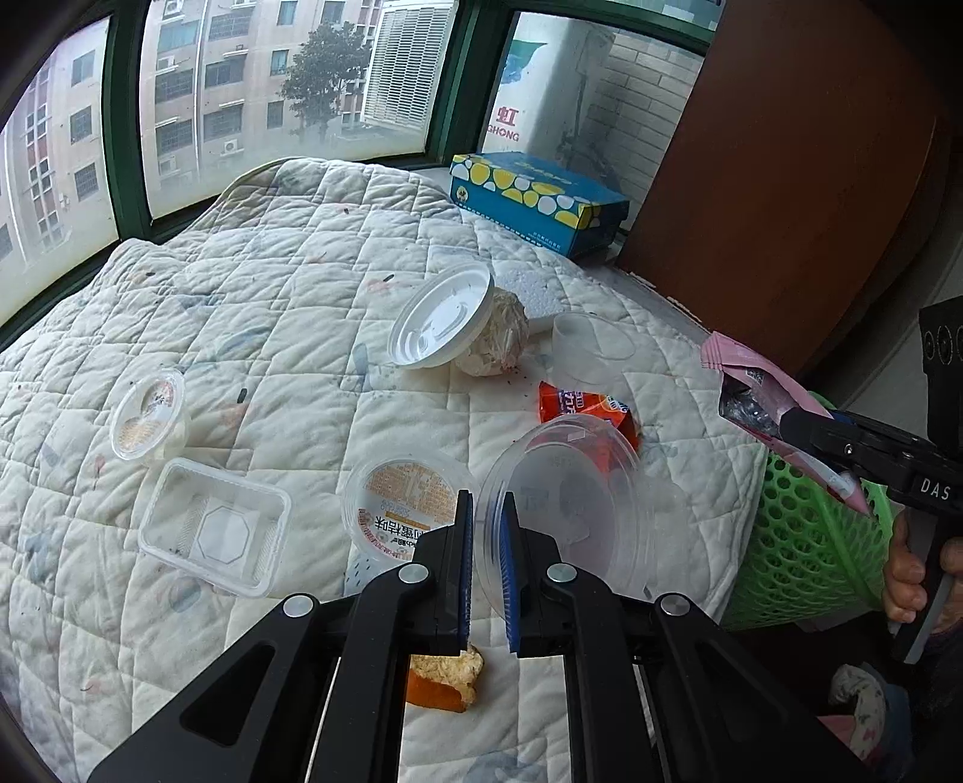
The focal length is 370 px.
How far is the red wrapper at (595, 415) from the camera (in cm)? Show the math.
Real span ~ 7.4 cm
Edges: (539, 397), (635, 428)
Span in the image = sqrt((635 - 539)**2 + (428 - 397)**2) = 101 px
Distance = focal length * real span / span in the image = 370 * 7.4 / 101 = 27.1 cm
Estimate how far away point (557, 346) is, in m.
0.325
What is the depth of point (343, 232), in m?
0.392
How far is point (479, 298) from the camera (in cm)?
23.4
